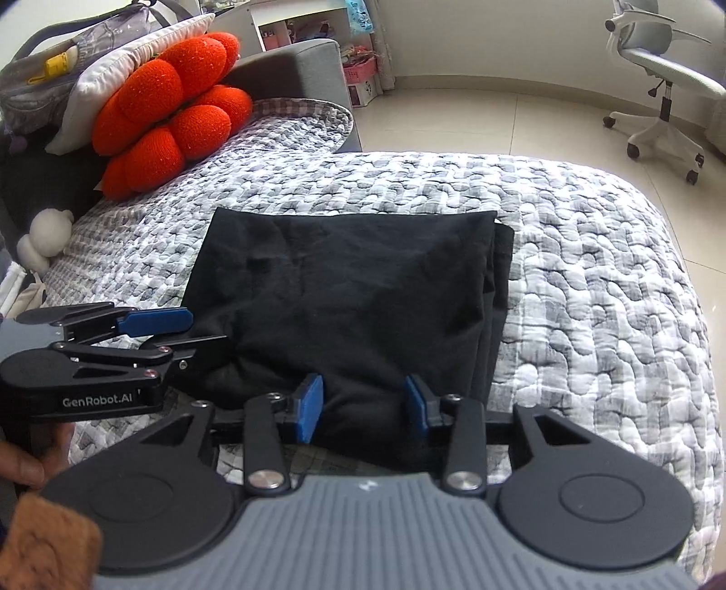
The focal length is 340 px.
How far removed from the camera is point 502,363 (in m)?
0.175

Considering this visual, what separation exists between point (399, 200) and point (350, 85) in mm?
1787

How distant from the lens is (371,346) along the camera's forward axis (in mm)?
178

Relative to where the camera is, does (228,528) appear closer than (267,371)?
Yes

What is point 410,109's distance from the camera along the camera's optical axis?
1602mm

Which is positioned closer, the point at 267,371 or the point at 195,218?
the point at 267,371

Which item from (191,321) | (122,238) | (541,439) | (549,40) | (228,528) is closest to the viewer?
(228,528)

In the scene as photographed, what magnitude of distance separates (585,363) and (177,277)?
342 millimetres

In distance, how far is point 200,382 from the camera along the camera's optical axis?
0.609 feet

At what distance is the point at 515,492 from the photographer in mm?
49

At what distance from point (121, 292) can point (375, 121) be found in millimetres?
1592

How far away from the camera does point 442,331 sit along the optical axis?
6.98 inches

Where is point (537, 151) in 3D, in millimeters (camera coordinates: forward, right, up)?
(1115, 679, 590)

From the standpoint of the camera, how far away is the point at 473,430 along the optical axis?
7.5 cm

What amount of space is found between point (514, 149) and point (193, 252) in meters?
1.257

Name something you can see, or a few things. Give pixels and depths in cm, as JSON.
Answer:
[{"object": "red flower-shaped cushion", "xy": [172, 113], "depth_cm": 52.9}]

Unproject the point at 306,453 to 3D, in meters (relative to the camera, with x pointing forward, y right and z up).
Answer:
(0.161, -0.031, -0.079)

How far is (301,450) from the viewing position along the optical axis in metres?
0.163
